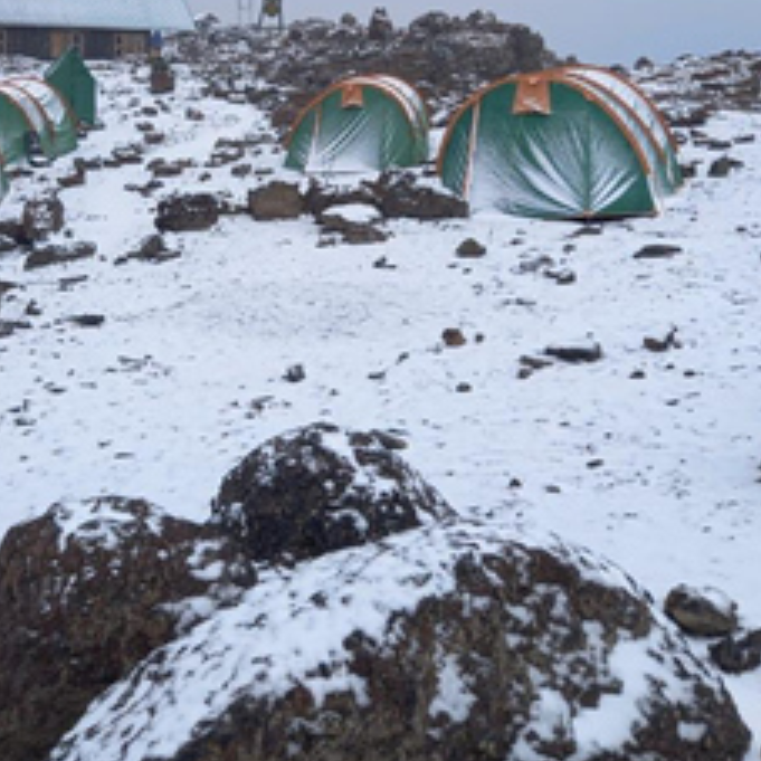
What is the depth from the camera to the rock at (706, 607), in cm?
359.6
